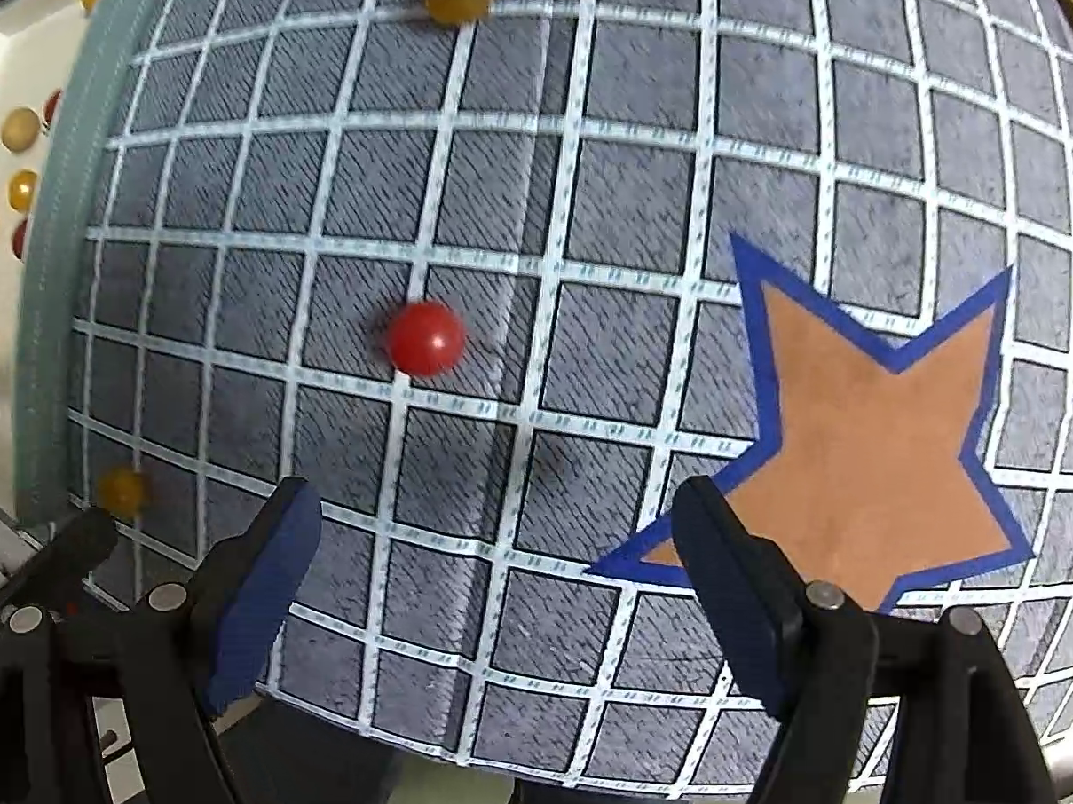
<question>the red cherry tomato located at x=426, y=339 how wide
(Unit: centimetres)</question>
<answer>2.2 cm</answer>
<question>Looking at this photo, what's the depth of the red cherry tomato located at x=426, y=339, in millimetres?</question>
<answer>145 mm</answer>
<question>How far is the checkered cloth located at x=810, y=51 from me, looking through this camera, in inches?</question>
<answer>5.3 in</answer>
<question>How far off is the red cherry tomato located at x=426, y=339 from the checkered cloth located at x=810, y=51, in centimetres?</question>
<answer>15.0 cm</answer>
